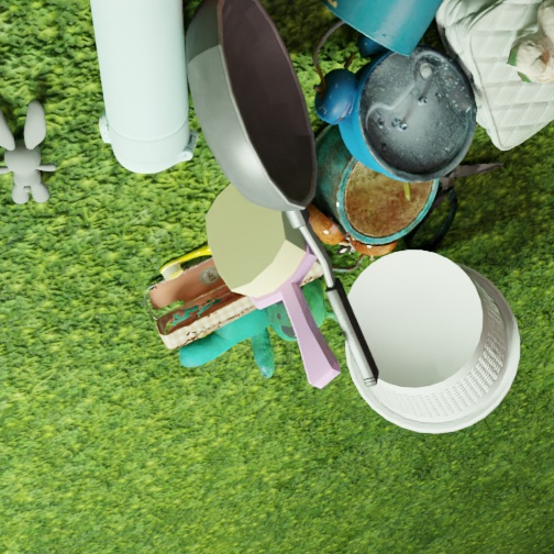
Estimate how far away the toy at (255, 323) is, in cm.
106.7
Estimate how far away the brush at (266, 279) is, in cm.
89.0
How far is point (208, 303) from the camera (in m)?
0.981
